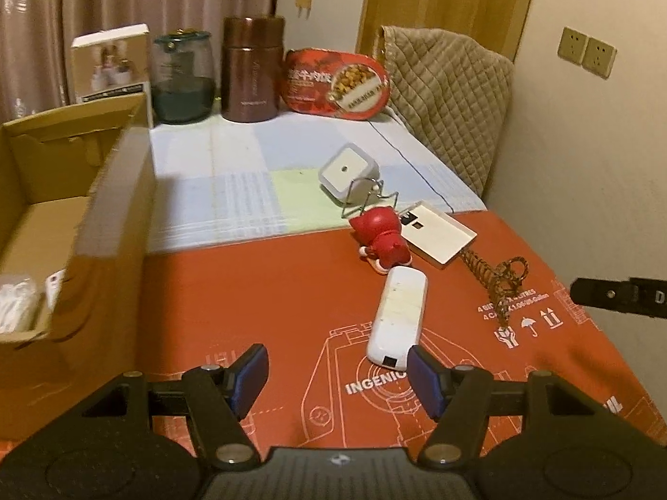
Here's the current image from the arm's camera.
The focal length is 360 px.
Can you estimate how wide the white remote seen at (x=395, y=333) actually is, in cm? 3.9 centimetres
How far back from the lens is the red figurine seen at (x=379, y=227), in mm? 353 millimetres
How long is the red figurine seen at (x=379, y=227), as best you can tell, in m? 0.064 metres
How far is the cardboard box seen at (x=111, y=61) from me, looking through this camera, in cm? 40.8 centimetres
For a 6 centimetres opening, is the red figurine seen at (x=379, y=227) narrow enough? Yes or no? yes
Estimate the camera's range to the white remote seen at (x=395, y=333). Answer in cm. 28.0 centimetres
